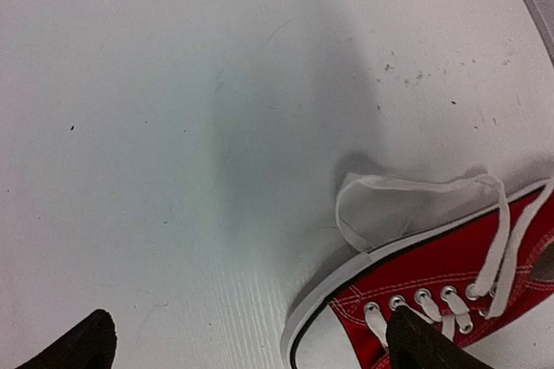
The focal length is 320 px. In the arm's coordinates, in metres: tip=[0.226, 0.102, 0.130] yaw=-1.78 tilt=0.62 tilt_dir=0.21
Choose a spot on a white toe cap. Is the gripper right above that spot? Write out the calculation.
White toe cap: at (327, 363)
Spot straight below the gripper: (307, 255)
Offset right in the picture ~ 0.019 m
Offset up in the picture ~ -0.065 m
Picture right, in the arm's axes = (cos(yaw), sin(yaw)) = (cos(-1.78), sin(-1.78)) = (-0.208, -0.978)
Picture up, in the arm's axes = (-sin(yaw), cos(yaw)) = (0.978, -0.208)
Move = offset right * picture right + offset up * picture up = 0.019 * (-0.208, -0.978) + (-0.065) * (0.978, -0.208) = (-0.068, -0.005) m
Goal = tip + move = (0.226, 0.102) + (-0.068, -0.005) = (0.158, 0.097) m
Length of the move = sqrt((-0.068)**2 + (-0.005)**2) = 0.068 m
Lined up (within 0.02 m)? 0.068 >= 0.02, so no
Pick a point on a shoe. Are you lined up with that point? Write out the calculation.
Shoe: at (471, 274)
Spot straight below the gripper: (307, 255)
Offset right in the picture ~ 0.105 m
Offset up in the picture ~ -0.006 m
Picture right, in the arm's axes = (cos(yaw), sin(yaw)) = (cos(-1.78), sin(-1.78)) = (-0.208, -0.978)
Picture up, in the arm's axes = (-sin(yaw), cos(yaw)) = (0.978, -0.208)
Move = offset right * picture right + offset up * picture up = 0.105 * (-0.208, -0.978) + (-0.006) * (0.978, -0.208) = (-0.028, -0.101) m
Goal = tip + move = (0.226, 0.102) + (-0.028, -0.101) = (0.198, 0.001) m
Length of the move = sqrt((-0.028)**2 + (-0.101)**2) = 0.105 m
Lined up (within 0.02 m)? 0.105 >= 0.02, so no
